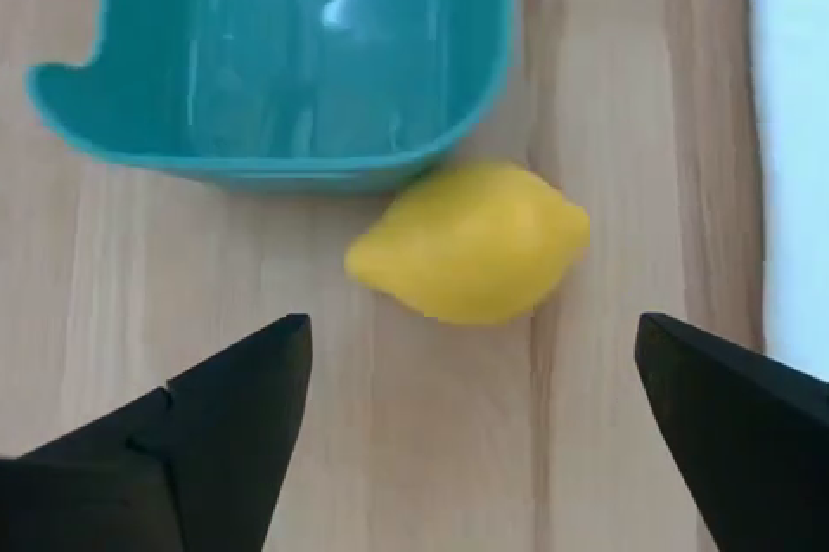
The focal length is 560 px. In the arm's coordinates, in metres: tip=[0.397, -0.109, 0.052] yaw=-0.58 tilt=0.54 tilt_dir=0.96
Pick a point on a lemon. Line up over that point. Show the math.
Lemon: at (476, 241)
Going straight down, the gripper lands at: (461, 347)
Error right in the picture: about 0.001 m
Error up in the picture: about 0.024 m
Picture right, in the arm's axes = (cos(yaw), sin(yaw)) = (cos(-0.58), sin(-0.58)) = (0.836, -0.548)
Picture up, in the arm's axes = (-sin(yaw), cos(yaw)) = (0.548, 0.836)
Move = error right * picture right + error up * picture up = 0.001 * (0.836, -0.548) + 0.024 * (0.548, 0.836) = (0.014, 0.020) m
New position = tip + move = (0.397, -0.109) + (0.014, 0.020) = (0.411, -0.089) m
Distance to move = sqrt(0.014^2 + 0.020^2) = 0.024 m
Already lined up (within 0.02 m)? 0.024 >= 0.02, so no
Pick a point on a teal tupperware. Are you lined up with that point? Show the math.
Teal tupperware: at (295, 70)
Going straight down, the gripper lands at: (461, 347)
Error right in the picture: about -0.051 m
Error up in the picture: about 0.085 m
Picture right, in the arm's axes = (cos(yaw), sin(yaw)) = (cos(-0.58), sin(-0.58)) = (0.836, -0.548)
Picture up, in the arm's axes = (-sin(yaw), cos(yaw)) = (0.548, 0.836)
Move = error right * picture right + error up * picture up = -0.051 * (0.836, -0.548) + 0.085 * (0.548, 0.836) = (0.004, 0.099) m
New position = tip + move = (0.397, -0.109) + (0.004, 0.099) = (0.401, -0.010) m
Distance to move = sqrt(0.004^2 + 0.099^2) = 0.099 m
Lined up (within 0.02 m)? 0.099 >= 0.02, so no
